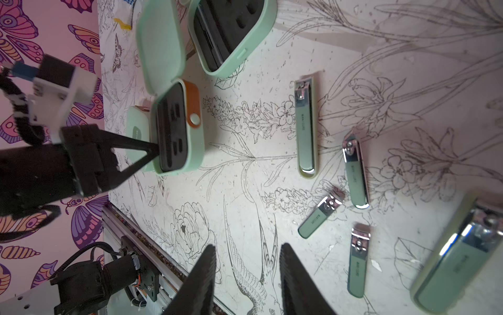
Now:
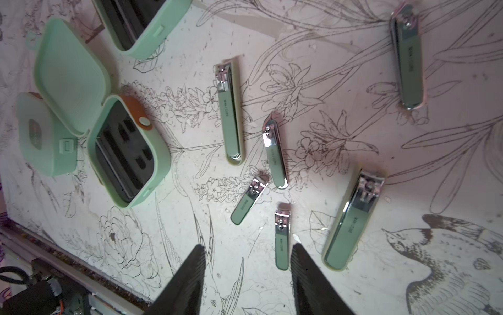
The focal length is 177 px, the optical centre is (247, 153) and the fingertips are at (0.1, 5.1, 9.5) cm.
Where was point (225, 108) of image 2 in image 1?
[301, 122]
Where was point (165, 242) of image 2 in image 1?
[229, 242]
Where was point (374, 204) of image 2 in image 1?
[496, 243]
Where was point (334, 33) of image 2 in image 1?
[440, 43]
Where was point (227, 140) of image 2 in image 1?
[301, 153]
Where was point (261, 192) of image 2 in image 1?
[335, 208]
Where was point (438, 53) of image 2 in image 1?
out of view
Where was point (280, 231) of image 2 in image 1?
[357, 253]
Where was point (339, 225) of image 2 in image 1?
[439, 261]
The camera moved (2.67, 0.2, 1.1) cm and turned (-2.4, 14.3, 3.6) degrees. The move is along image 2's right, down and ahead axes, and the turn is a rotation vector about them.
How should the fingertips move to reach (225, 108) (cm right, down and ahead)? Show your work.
Match in image 1: (301, 122)
Lens distortion: small
Without the rotation = (301, 122) rotated by (2.4, -14.3, -3.6) degrees = (253, 114)
Shift in x = 253 - 225 = 28 px
Pixels from centre = 253 - 247 = 6 px
Depth = (focal length · move right - pixels from centre · move ahead) / shift = (177 · 2.67 - 6 · 1.1) / 28 = (472.59 - 6.6) / 28 = 465.99 / 28 = 16.6 cm
Right of the camera ≈ -2.1 cm
Down from the camera ≈ -4.0 cm
From the fingertips = (right, down, depth) - fingertips = (-2.1, -4.0, 16.6) - (0.1, 5.1, 9.5) = (-2.2, -9.1, 7.1) cm
Is that point where the fingertips would close? no
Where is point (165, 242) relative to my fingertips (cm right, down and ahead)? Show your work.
Match in image 1: (229, 242)
Lens distortion: small
Without the rotation = (229, 242) rotated by (2.4, -14.3, -3.6) degrees = (189, 240)
Shift in x = 189 - 165 = 24 px
Pixels from centre = 189 - 247 = -58 px
Depth = (focal length · move right - pixels from centre · move ahead) / shift = (177 · 2.67 - (-58) · 1.1) / 24 = (472.59 - (-63.8)) / 24 = 536.39 / 24 = 22.3 cm
Right of the camera ≈ -10.4 cm
Down from the camera ≈ 10.4 cm
From the fingertips = (right, down, depth) - fingertips = (-10.4, 10.4, 22.3) - (0.1, 5.1, 9.5) = (-10.5, 5.3, 12.8) cm
Is that point where the fingertips would close? no
